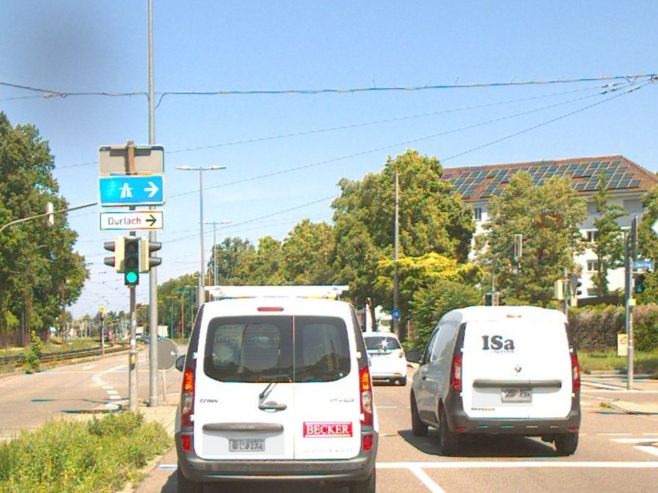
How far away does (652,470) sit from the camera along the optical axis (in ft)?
44.8

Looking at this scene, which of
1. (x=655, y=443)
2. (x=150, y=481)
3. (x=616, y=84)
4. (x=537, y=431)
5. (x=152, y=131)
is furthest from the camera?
(x=616, y=84)

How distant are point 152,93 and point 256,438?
16.1 m

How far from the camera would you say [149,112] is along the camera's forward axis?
989 inches

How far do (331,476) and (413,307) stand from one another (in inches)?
2340

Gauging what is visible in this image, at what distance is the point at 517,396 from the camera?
14831 mm

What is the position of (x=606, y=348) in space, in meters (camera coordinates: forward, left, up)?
(57.16, -12.67, -4.49)

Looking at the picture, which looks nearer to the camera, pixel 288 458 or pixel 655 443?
pixel 288 458

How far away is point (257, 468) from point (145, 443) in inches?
218

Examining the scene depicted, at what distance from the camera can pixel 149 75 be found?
25.1 meters

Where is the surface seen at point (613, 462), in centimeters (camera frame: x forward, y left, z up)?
(1436, -328, -238)

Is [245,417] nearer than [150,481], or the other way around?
[245,417]

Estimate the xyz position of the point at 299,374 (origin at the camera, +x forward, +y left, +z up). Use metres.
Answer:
(10.12, 0.24, -1.00)

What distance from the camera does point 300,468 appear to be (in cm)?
1001

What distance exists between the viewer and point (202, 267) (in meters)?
56.8

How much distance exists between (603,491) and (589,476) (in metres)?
1.31

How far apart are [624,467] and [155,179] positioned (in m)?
11.5

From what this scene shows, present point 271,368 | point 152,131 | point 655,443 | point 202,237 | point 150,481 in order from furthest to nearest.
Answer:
point 202,237 → point 152,131 → point 655,443 → point 150,481 → point 271,368

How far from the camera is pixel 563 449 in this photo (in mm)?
15925

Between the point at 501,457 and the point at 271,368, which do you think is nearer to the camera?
the point at 271,368

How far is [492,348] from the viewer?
1488 centimetres

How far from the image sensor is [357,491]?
10.8 meters

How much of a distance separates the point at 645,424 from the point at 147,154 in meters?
9.92
